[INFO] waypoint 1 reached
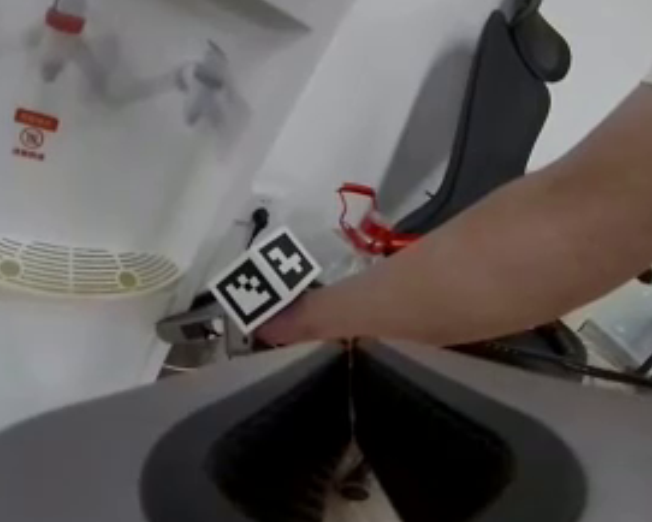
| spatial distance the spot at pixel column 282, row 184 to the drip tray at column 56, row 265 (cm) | 51 |
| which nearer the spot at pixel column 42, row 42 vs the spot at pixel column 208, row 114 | spot at pixel column 42, row 42 |
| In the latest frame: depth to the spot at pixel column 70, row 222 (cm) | 31 |
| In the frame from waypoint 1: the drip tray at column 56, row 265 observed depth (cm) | 31 |
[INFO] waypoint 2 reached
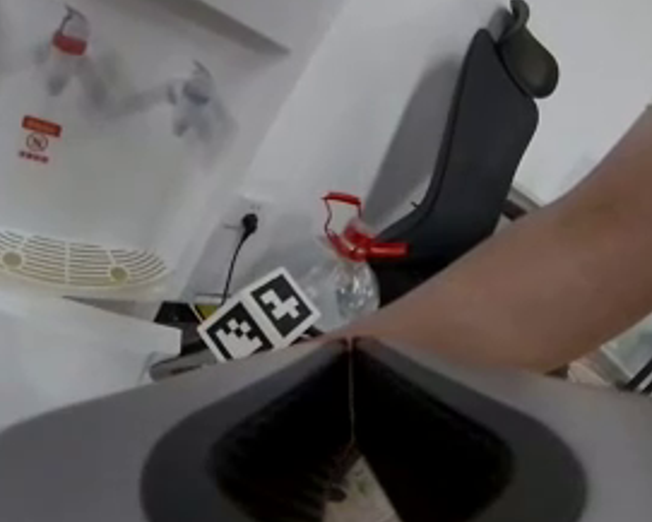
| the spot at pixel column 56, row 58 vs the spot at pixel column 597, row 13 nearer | spot at pixel column 56, row 58 |
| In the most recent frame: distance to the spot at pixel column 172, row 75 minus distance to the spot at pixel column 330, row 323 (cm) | -40 |
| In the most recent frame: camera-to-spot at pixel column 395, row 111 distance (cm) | 81 |
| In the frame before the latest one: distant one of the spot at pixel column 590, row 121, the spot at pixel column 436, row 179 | spot at pixel column 590, row 121 |
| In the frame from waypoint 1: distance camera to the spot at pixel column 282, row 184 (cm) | 76 |
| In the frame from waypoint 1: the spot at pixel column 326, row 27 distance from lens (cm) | 26 |
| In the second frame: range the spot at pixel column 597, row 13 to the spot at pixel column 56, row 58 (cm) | 164 |
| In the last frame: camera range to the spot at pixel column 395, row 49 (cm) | 68 |
